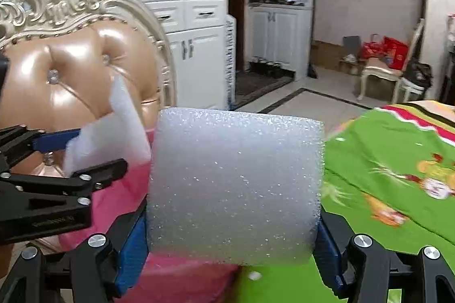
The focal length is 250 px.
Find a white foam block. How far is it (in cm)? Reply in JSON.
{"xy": [234, 190], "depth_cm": 9.4}
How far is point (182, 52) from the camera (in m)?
1.600
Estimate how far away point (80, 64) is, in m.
0.359
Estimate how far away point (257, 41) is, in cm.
330.8
